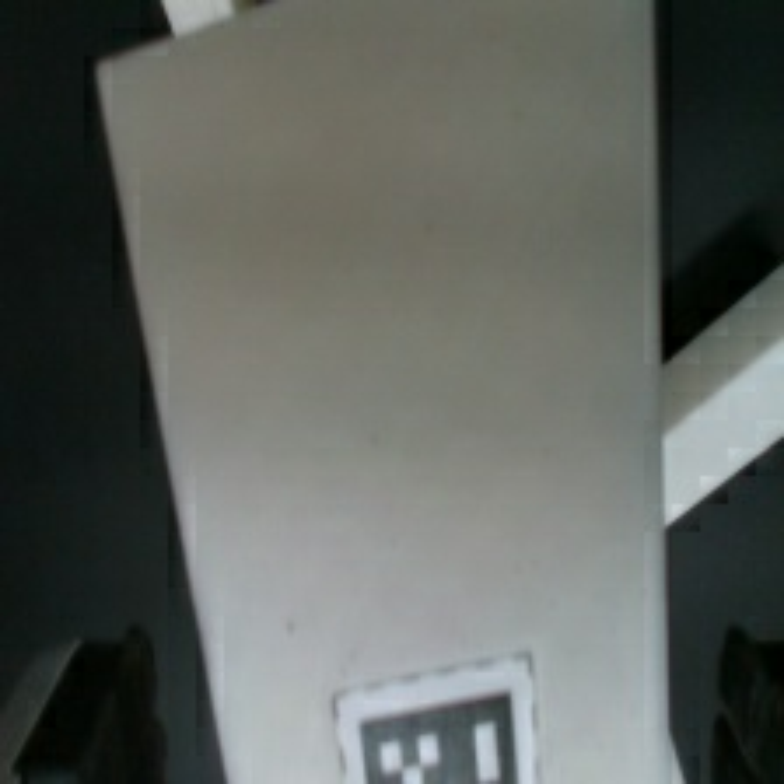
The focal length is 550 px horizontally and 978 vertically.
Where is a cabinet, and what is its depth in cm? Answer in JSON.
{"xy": [404, 386], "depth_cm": 6.2}
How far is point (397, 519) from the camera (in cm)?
6.6
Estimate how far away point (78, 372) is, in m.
0.248
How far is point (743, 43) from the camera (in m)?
0.205
